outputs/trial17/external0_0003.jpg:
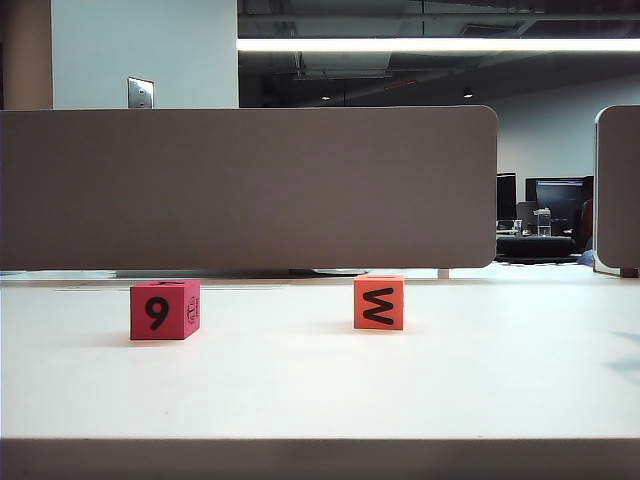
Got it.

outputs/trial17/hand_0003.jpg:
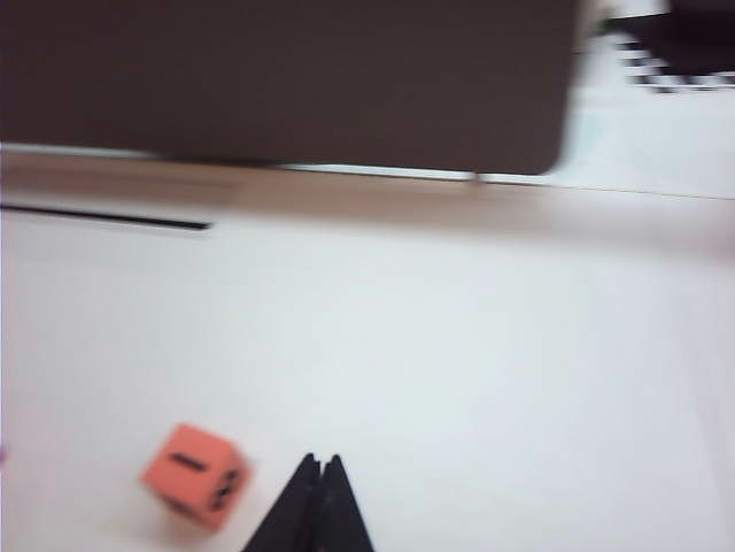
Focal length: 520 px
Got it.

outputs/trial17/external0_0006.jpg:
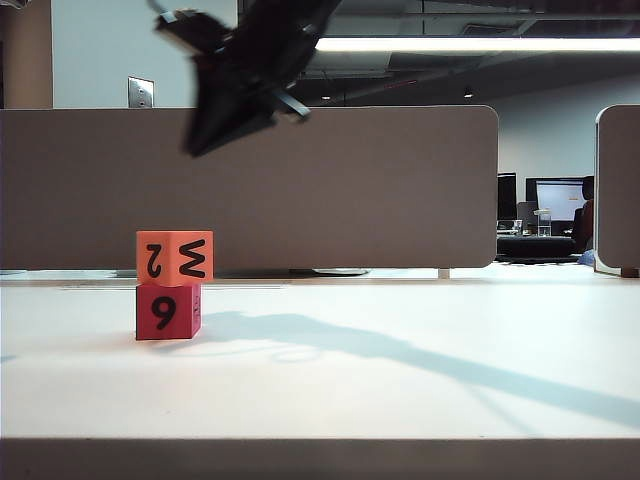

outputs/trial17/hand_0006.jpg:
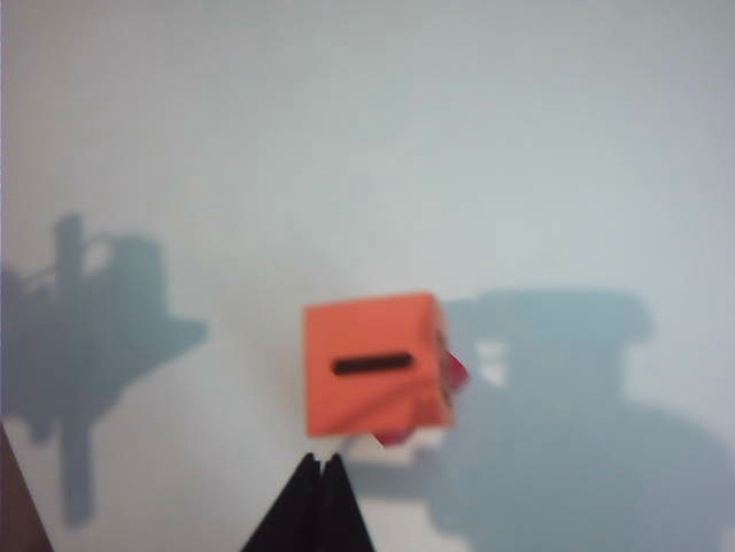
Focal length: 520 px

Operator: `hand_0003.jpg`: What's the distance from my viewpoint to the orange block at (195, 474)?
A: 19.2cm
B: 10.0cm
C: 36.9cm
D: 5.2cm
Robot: C: 36.9cm
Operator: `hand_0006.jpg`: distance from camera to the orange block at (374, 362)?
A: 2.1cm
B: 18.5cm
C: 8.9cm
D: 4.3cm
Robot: B: 18.5cm
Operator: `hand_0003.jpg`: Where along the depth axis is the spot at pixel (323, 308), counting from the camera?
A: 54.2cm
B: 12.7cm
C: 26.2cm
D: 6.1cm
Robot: A: 54.2cm
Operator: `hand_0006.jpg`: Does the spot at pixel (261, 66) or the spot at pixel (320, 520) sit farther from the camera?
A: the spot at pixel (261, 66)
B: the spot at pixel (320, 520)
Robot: A: the spot at pixel (261, 66)
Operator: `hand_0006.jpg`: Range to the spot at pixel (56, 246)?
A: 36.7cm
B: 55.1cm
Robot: A: 36.7cm
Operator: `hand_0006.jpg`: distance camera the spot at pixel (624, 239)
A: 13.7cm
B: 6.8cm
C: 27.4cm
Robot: C: 27.4cm
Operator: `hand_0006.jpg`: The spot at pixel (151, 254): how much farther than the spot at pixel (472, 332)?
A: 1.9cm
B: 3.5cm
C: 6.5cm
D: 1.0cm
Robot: C: 6.5cm
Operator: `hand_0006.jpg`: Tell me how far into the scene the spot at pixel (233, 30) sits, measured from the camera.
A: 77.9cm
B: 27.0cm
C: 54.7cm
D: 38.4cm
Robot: D: 38.4cm
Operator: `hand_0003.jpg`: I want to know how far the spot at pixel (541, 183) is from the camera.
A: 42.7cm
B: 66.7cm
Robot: B: 66.7cm
